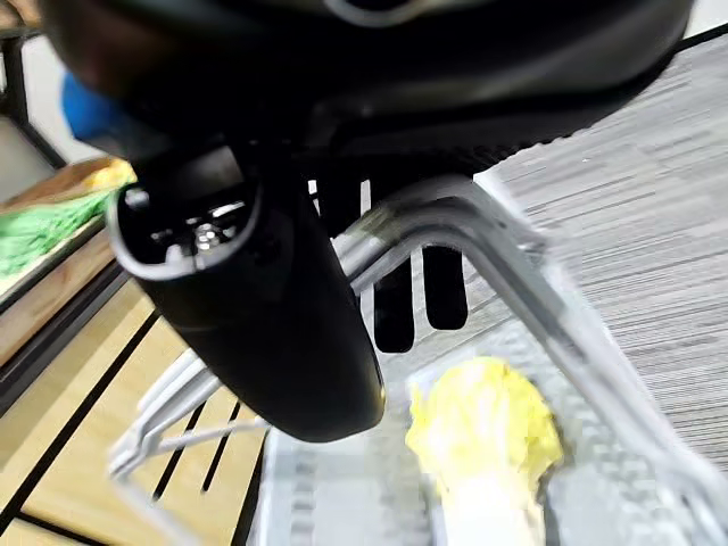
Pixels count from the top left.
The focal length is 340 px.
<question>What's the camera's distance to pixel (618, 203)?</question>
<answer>102.3 cm</answer>
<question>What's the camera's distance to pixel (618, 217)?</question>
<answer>97.7 cm</answer>
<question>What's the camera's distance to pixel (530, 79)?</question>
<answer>5.1 cm</answer>
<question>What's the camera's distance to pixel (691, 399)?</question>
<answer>57.0 cm</answer>
